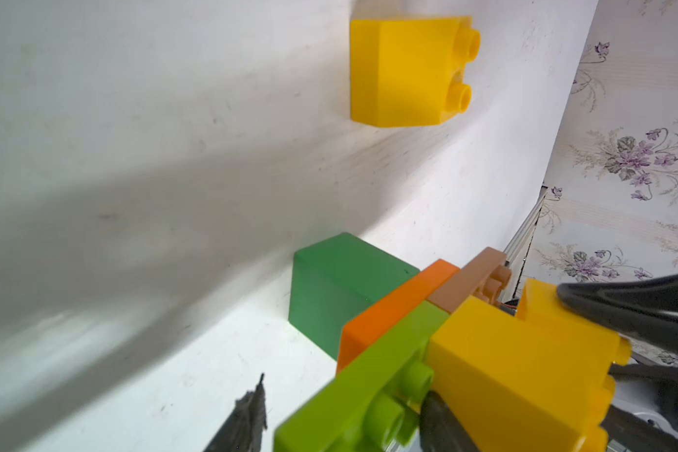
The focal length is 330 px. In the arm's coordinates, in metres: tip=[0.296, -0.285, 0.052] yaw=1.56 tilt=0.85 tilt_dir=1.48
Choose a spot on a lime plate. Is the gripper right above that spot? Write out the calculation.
Lime plate: pixel (352, 421)
Where the gripper would land: (251, 327)
Offset right in the image ≈ -0.010 m, after correcting for the viewing angle (in raw pixels, the point is right of the landing spot)
Offset up in the image ≈ 0.020 m, after correcting for the viewing angle (in raw pixels, the point is below the landing spot)
Image right, in the arm's axes = (cos(yaw), sin(yaw)) = (cos(1.56), sin(1.56)) = (0.011, 1.000)
Image up, in the arm's axes = (-sin(yaw), cos(yaw)) = (-1.000, 0.011)
Move = offset right × image right + offset up × image up = -0.010 × (0.011, 1.000) + 0.020 × (-1.000, 0.011) = (-0.020, -0.010) m
Goal = tip + move = (0.296, -0.285) + (-0.020, -0.010) = (0.276, -0.295) m
Length of the move = √((-0.020)² + (-0.010)²) = 0.022 m
Lined up (within 0.02 m)? 0.022 ≥ 0.02, so no
